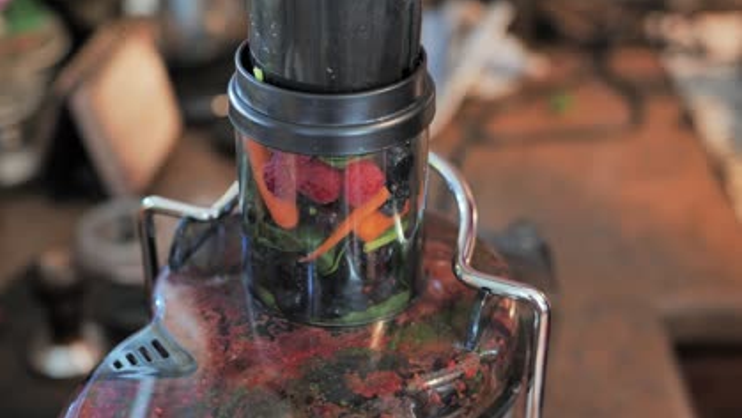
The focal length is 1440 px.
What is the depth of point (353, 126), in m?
0.602
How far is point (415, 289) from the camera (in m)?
0.677
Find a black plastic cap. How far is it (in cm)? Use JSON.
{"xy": [330, 114], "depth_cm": 60.0}
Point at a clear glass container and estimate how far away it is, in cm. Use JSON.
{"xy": [333, 231], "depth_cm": 63.4}
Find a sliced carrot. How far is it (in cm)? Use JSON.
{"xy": [271, 201], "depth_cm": 63.7}
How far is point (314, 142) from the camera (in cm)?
60.3
